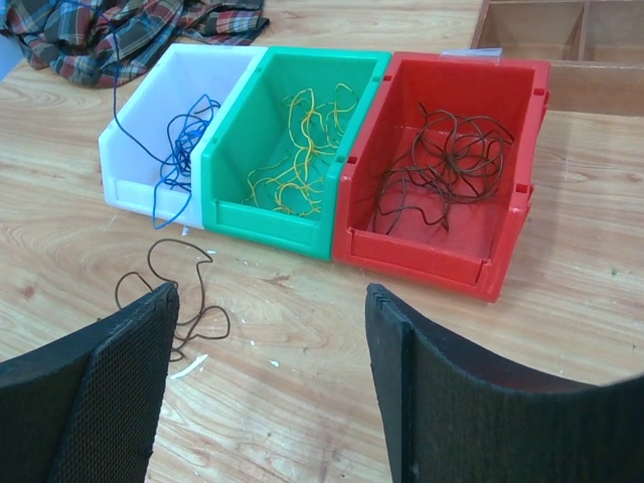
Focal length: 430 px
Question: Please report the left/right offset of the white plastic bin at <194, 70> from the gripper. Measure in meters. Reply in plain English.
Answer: Estimate: 0.099m left.

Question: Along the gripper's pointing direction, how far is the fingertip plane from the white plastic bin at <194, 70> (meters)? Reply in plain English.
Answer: 0.360m forward.

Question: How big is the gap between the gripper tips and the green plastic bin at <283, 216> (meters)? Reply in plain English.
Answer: My estimate: 0.199m.

